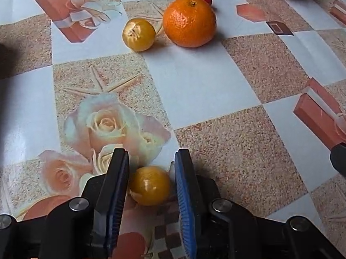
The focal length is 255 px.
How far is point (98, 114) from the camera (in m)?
0.147
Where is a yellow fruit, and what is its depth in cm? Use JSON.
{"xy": [139, 33], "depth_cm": 16.7}
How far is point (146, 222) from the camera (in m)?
0.112
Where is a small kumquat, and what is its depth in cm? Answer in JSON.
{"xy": [150, 185], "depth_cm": 11.1}
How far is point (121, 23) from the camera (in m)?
0.200
